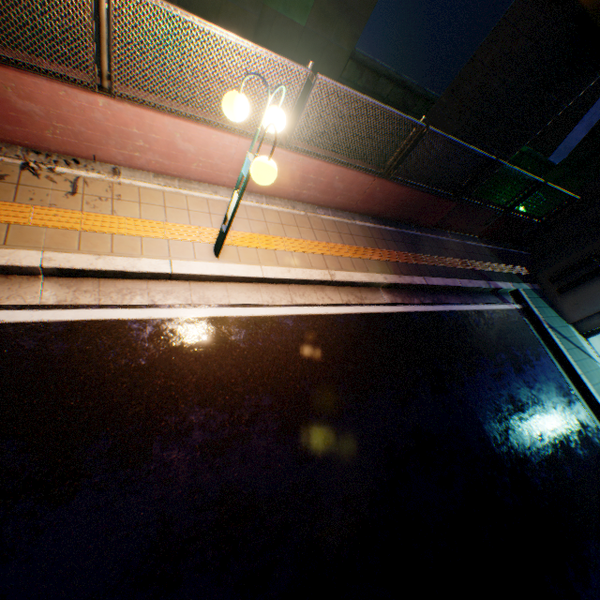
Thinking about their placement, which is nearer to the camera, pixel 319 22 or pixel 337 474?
pixel 337 474

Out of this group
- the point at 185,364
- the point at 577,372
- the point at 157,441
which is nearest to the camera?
the point at 157,441

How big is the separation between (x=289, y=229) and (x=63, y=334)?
385cm

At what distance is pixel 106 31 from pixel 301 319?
434 centimetres

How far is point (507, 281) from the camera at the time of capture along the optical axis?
9.19 metres

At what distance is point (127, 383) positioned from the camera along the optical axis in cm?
335

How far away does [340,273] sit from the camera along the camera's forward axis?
5.76 metres

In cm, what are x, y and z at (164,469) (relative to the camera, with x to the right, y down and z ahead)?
(-140, 175, 309)

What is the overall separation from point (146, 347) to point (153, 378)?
40 cm

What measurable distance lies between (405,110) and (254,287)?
21.2 m

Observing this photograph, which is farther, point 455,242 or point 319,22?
point 319,22

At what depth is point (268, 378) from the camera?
4156mm

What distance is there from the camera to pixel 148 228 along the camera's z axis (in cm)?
433

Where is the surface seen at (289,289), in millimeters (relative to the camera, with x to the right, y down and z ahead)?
(-187, -187, 5199)

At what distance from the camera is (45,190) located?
3.92m

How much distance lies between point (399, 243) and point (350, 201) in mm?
1728

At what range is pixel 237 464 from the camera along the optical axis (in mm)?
3418

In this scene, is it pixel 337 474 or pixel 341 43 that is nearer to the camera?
pixel 337 474

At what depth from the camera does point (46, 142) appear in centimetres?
410

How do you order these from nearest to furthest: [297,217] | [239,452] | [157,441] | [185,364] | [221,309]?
[157,441] < [239,452] < [185,364] < [221,309] < [297,217]

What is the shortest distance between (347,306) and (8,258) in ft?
15.6

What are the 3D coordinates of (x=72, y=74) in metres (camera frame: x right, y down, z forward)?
(-2.68, -2.66, 3.54)

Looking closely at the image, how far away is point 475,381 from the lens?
244 inches
